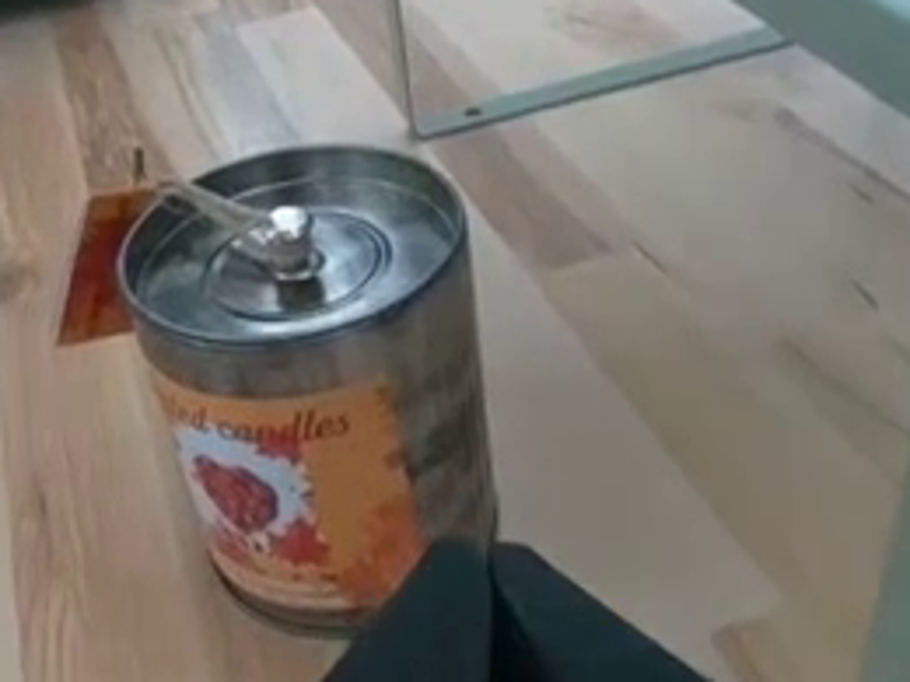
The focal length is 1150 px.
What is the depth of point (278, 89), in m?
0.51
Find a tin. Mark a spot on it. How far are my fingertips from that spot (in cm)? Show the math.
Where the fingertips would meet: pixel (490, 592), depth ≈ 10.9 cm
Tin: pixel (302, 389), depth ≈ 22.3 cm
Forward = object depth − fingertip depth = 22.3 − 10.9 = 11.4 cm
Right of the fingertips ≈ -2.5 cm
Down from the fingertips ≈ -2.0 cm
Straight-line distance = √(forward² + right² + down²) = √(11.4² + (-2.5)² + (-2.0)²) = 11.8 cm
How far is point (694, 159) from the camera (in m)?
0.41
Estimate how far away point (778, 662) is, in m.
0.25
